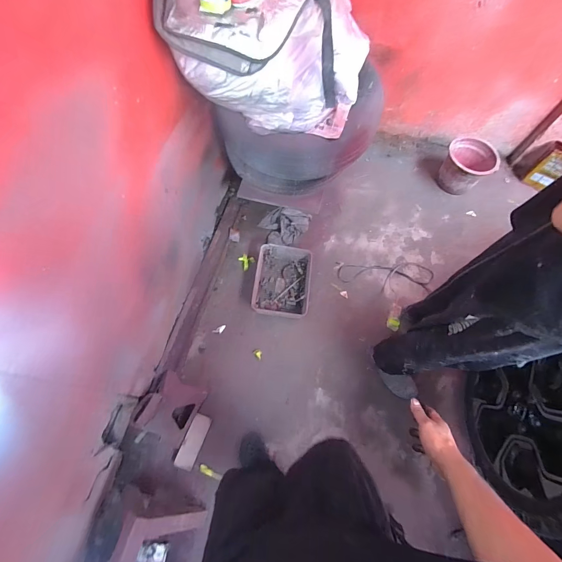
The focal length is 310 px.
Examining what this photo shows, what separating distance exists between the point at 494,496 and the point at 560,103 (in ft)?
6.437

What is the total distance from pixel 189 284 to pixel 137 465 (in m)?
0.758

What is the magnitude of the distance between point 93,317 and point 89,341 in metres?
0.069

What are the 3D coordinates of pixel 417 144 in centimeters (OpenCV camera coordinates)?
(85.7, -85.7, 192.7)

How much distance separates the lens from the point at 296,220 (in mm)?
1676

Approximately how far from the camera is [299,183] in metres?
1.269

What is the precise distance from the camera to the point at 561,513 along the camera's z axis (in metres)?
0.824

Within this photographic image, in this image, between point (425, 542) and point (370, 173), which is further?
point (370, 173)

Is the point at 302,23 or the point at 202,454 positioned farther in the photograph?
the point at 202,454

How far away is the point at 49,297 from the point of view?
0.680 metres

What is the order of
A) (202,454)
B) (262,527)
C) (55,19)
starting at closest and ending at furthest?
(262,527), (55,19), (202,454)

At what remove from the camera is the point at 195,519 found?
1.088 meters

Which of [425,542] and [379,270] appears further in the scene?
[379,270]

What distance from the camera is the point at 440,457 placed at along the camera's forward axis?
19.74 inches

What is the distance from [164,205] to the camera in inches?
43.47

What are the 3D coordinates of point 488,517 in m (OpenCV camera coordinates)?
(0.272, 0.311, 0.403)

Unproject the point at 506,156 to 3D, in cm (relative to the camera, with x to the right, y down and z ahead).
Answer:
(133.9, -74.2, 182.2)

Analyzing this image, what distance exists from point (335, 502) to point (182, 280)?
107.7cm

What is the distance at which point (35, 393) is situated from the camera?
0.694m

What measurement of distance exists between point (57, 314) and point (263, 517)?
61.9 centimetres

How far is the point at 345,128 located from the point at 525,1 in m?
1.022

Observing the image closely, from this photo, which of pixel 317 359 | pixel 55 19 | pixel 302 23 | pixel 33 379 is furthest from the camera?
pixel 317 359

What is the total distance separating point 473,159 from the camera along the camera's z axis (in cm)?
168.8
